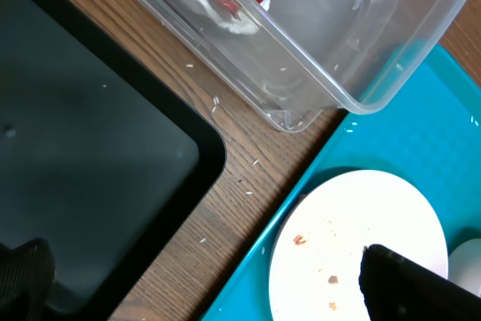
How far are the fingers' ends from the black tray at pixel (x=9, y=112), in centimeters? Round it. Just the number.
21
